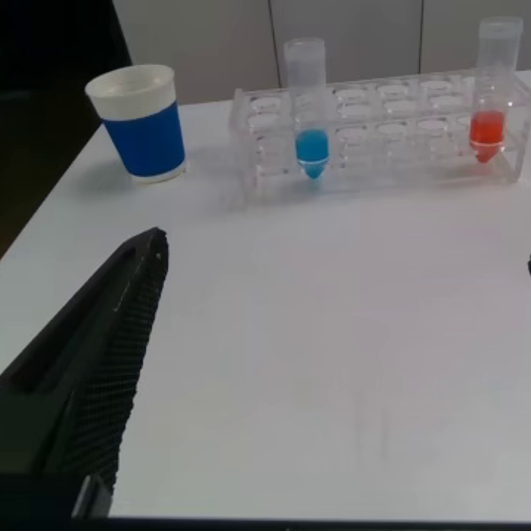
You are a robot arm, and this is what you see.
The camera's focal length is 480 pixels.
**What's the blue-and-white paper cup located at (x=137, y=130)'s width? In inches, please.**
Around 2.6 in.

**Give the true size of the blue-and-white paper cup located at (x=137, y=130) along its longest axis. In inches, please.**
Around 4.2 in.

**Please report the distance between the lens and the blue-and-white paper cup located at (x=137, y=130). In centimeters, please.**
Around 42.2 cm.

